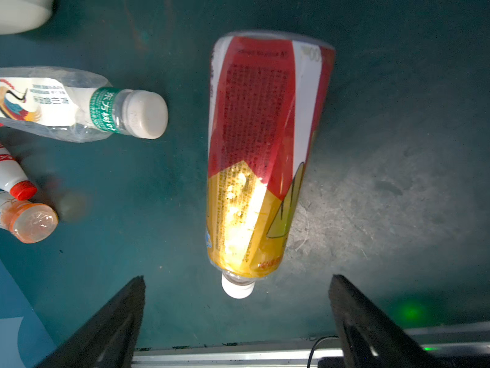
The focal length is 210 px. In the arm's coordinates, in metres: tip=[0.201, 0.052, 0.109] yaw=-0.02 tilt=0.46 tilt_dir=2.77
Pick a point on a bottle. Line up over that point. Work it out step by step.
Bottle: at (272, 69)
Going straight down, the gripper lands at: (258, 237)
Offset right in the picture ≈ 0.004 m
Offset up in the picture ≈ 0.088 m
Picture right, in the arm's axes = (cos(yaw), sin(yaw)) = (cos(-0.02), sin(-0.02)) = (1.000, -0.020)
Picture up, in the arm's axes = (-sin(yaw), cos(yaw)) = (0.020, 1.000)
Move = offset right · picture right + offset up · picture up = 0.004 · (1.000, -0.020) + 0.088 · (0.020, 1.000) = (0.006, 0.088) m
Goal = tip + move = (0.201, 0.052) + (0.006, 0.088) = (0.207, 0.140) m
Length of the move = √(0.006² + 0.088²) = 0.088 m
Already lined up (within 0.02 m)? 0.088 ≥ 0.02, so no
